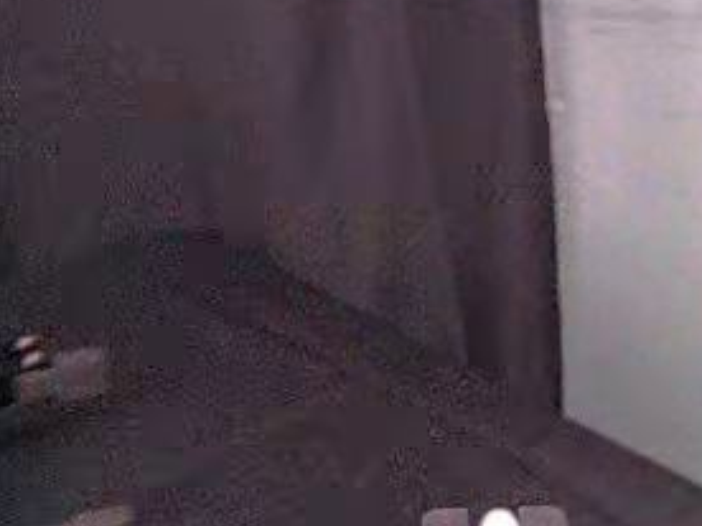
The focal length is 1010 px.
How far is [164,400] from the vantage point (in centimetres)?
62.9

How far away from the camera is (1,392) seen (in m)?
0.407

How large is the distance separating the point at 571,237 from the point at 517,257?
0.191 feet

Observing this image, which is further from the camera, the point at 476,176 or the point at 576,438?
the point at 476,176

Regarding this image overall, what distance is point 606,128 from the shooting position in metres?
0.858

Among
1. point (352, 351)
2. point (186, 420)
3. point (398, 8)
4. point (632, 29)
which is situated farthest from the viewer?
point (398, 8)

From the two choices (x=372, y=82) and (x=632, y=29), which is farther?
(x=372, y=82)

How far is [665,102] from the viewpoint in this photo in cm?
79.7

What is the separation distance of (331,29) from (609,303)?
0.360 metres

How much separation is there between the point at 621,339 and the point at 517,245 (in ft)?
0.438

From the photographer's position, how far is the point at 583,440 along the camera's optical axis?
20.76 inches

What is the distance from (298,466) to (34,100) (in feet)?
1.357

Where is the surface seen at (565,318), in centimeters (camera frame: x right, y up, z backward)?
(21.1, -5.4, -98.0)

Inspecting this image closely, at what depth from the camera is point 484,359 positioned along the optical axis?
0.985 meters

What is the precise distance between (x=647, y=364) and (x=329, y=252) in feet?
1.018

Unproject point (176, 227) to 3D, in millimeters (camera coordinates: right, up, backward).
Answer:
(-152, 33, -897)

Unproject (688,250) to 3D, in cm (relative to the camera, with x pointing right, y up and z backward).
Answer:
(28.5, 1.1, -83.3)

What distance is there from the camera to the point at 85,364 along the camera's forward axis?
1.353 feet

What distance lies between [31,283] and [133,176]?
0.396 ft

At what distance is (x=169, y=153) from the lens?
0.872 m

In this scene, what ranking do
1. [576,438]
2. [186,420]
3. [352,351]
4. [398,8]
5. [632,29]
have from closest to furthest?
1. [576,438]
2. [186,420]
3. [352,351]
4. [632,29]
5. [398,8]

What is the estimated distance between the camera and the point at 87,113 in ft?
2.713

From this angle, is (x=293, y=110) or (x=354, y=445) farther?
(x=293, y=110)
